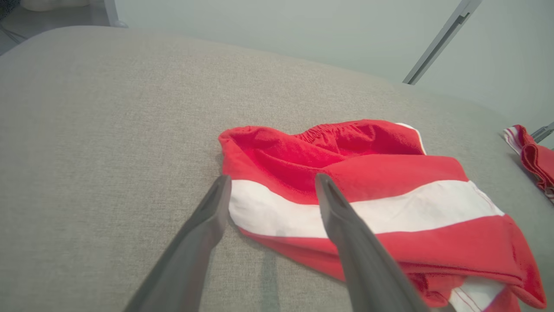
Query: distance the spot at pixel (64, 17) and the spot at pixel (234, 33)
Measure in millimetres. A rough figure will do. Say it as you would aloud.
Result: one thousand sixty-two millimetres
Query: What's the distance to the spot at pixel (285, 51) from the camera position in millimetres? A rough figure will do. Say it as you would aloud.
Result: six hundred seventy-eight millimetres
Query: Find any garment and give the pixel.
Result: (368, 173)
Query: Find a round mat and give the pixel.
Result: not found
